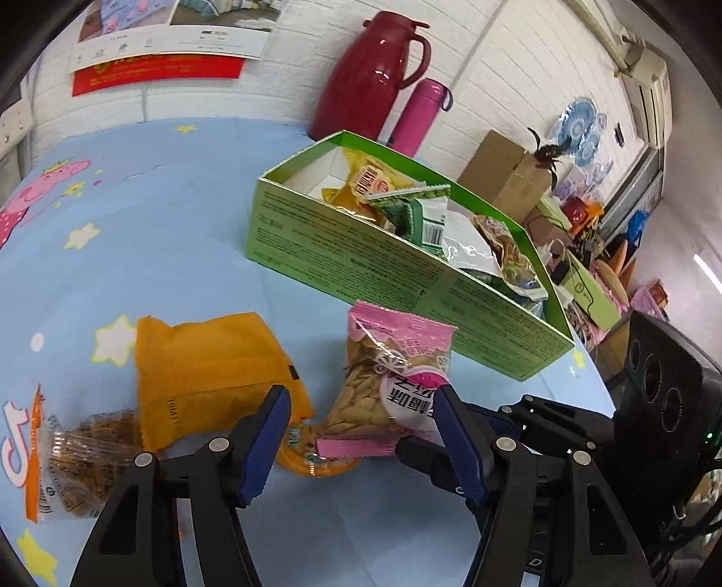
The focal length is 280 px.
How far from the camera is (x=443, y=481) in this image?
0.107 m

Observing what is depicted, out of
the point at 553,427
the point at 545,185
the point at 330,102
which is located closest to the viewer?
the point at 553,427

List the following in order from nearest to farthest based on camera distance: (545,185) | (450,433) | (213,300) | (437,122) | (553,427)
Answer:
(450,433) → (553,427) → (213,300) → (437,122) → (545,185)

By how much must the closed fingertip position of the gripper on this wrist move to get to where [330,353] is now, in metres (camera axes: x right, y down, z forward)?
(-0.021, -0.011, 0.050)

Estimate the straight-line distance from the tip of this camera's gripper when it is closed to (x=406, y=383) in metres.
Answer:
0.022

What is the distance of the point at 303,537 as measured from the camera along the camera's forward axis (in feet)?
0.345

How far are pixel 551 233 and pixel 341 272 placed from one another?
92.2 centimetres

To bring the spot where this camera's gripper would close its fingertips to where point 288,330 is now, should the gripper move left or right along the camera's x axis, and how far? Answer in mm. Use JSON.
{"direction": "left", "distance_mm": 48}

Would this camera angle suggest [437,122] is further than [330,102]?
Yes

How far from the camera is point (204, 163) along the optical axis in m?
0.265

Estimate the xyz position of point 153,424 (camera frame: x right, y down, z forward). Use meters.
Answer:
(-0.100, 0.051, 0.098)

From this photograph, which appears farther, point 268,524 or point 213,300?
point 213,300

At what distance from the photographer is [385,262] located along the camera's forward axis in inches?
6.95

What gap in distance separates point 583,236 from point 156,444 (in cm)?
163.1

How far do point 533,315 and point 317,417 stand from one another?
0.544 feet

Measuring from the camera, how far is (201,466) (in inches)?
2.45

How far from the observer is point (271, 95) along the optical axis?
0.395 metres

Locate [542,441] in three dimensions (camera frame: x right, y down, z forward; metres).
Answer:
(0.106, 0.072, 0.126)

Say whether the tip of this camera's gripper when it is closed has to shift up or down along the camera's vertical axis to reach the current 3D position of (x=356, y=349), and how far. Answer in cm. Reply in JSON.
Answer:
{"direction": "up", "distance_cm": 1.9}

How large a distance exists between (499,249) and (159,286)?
26.6 cm

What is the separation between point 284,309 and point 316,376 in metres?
0.053

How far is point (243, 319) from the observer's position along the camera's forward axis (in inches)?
5.67

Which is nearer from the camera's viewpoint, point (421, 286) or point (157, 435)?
point (157, 435)

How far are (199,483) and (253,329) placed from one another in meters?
0.098

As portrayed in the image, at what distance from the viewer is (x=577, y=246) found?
102.1 cm

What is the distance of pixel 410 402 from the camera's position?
13.2cm

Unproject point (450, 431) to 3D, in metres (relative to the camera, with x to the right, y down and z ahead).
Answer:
(0.033, 0.042, 0.093)
